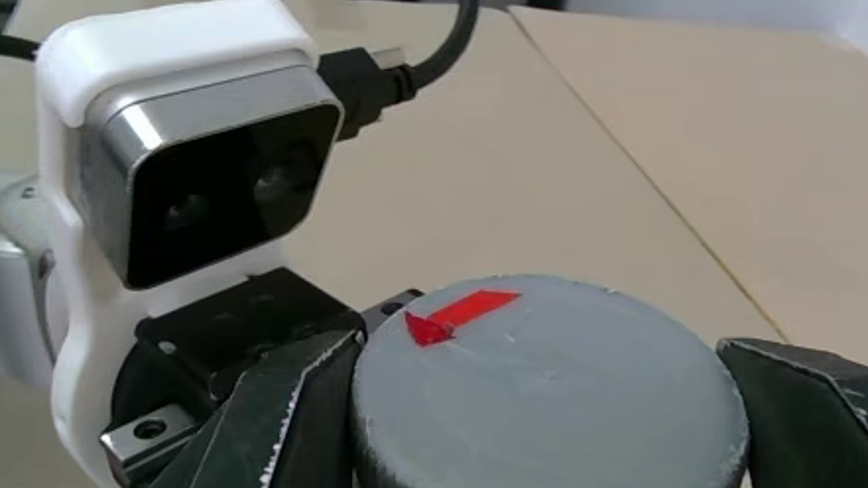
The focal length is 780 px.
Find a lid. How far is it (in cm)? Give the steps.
Location: (554, 447)
Opposite edges: (357, 434), (746, 434)
Size in pixels = 746 − 357 = 389 px
Actual size ≈ 4.4 cm
Distance = focal length × actual size / size in pixels = 780 × 4.4 / 389 = 8.8 cm
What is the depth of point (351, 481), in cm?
9.1
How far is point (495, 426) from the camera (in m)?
0.086
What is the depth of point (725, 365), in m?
0.101
